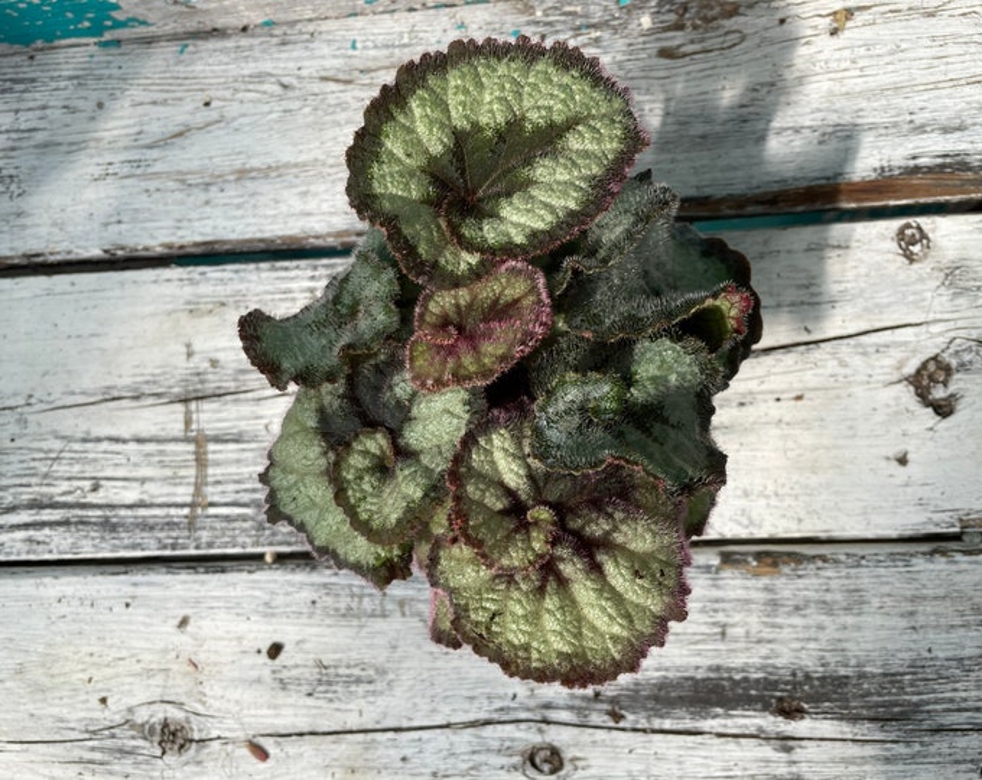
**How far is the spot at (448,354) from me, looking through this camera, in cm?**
Approximately 46.2cm

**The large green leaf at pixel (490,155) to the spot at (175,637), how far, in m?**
Approximately 0.302m

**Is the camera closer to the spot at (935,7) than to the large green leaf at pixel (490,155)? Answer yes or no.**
No

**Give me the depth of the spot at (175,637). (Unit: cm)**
Approximately 63.9cm

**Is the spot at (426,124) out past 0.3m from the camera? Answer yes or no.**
Yes

